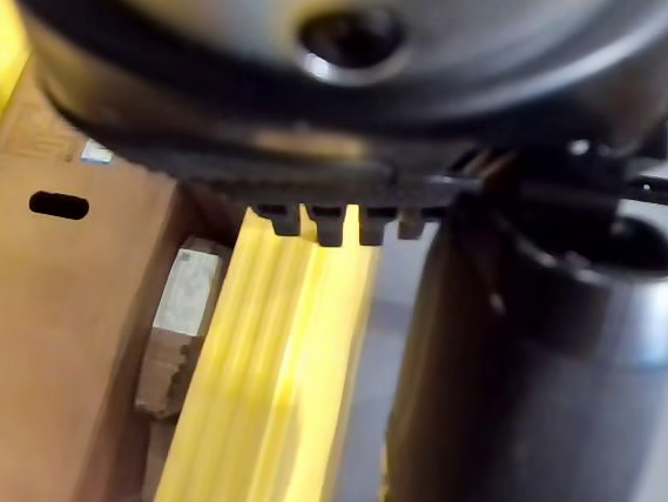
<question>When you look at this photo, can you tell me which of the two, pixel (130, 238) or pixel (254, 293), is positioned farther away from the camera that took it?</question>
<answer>pixel (130, 238)</answer>
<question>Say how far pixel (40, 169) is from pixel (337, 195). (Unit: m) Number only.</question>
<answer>0.500</answer>
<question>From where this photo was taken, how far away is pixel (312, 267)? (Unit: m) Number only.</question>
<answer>0.173</answer>
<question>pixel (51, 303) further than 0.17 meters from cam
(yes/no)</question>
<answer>Yes</answer>
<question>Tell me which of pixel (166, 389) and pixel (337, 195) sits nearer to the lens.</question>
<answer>pixel (337, 195)</answer>
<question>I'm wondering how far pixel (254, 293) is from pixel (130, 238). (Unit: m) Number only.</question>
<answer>0.296</answer>
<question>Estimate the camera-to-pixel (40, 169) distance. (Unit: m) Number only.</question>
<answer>0.430</answer>
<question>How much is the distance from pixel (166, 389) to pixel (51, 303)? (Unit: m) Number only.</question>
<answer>0.171</answer>
